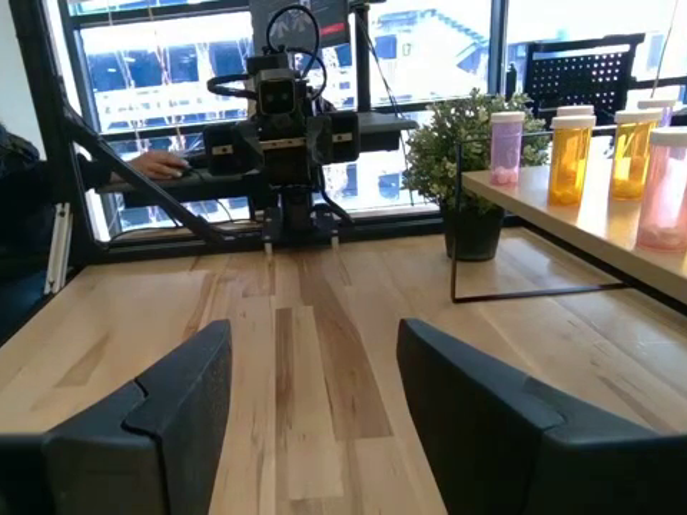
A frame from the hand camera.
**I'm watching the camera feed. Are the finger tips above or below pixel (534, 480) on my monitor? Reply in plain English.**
In the picture, the finger tips are above pixel (534, 480).

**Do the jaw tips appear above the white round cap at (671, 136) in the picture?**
No.

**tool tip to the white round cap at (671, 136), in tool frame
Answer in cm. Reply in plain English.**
The move that takes the tool tip to the white round cap at (671, 136), in its own frame, is 17.9 cm right, 3.3 cm up and 13.3 cm forward.

